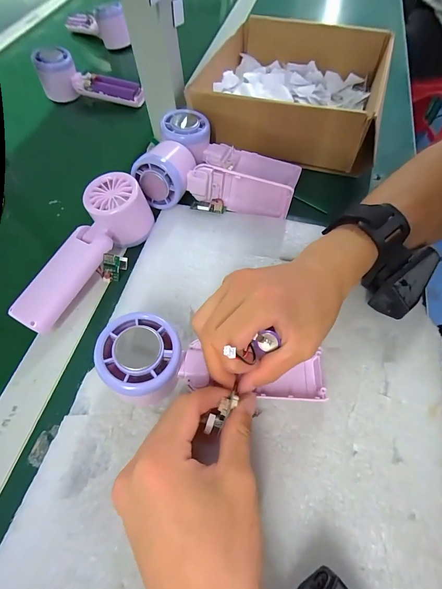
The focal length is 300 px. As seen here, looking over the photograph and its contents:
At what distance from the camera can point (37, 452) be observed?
23.2 cm

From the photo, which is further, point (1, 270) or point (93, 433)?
point (1, 270)

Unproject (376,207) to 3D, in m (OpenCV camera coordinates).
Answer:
(0.126, -0.071, 0.248)

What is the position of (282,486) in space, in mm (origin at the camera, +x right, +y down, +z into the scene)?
(42, 131, 209)

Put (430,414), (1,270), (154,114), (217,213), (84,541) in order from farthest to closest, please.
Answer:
(1,270) → (154,114) → (217,213) → (430,414) → (84,541)

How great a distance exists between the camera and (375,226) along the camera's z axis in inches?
9.33

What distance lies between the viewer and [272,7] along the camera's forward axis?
722 millimetres

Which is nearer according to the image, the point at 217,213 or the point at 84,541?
the point at 84,541

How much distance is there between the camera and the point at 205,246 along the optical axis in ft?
1.027

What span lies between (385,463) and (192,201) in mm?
294

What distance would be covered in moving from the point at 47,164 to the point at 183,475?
24.77 inches

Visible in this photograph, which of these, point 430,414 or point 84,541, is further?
point 430,414

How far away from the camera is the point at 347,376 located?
0.243 m

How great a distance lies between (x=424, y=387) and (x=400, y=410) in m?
0.028

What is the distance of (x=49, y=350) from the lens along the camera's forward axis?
274 millimetres

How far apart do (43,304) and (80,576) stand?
0.196m

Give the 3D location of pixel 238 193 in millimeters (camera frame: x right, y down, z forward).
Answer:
(20, -113, 339)

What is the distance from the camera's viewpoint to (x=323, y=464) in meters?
0.213

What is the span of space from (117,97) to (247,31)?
0.213m

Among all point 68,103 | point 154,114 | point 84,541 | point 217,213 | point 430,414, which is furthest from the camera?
point 68,103

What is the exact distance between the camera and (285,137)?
0.352 meters

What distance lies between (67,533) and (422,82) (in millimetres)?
1443

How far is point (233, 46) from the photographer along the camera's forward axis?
428 millimetres
